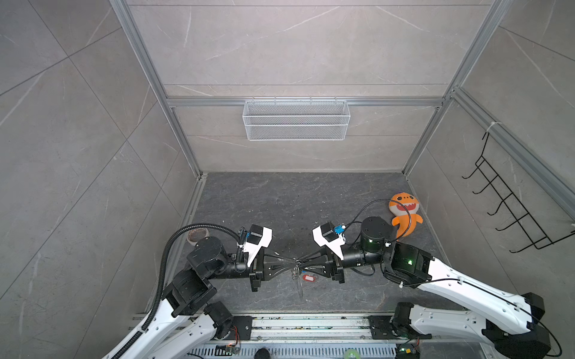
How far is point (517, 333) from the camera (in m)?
0.410
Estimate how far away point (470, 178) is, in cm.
82.7
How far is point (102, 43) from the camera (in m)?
0.628
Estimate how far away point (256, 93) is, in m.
0.917
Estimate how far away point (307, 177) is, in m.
1.211
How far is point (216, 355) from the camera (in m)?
0.729
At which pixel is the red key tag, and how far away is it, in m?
(307, 277), 0.858 m
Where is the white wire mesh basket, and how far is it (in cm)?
(261, 123), 95.2 cm
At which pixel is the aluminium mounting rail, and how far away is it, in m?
(282, 328), 0.763 m
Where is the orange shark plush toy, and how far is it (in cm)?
(404, 206), 98.2 cm
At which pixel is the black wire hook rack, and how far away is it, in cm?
(539, 238), 59.4 cm
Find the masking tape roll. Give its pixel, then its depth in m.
(195, 235), 0.982 m
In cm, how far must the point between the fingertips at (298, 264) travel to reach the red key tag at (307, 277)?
36.5
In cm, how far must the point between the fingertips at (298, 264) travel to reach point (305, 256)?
2.7
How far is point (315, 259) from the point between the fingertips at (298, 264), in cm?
5.0
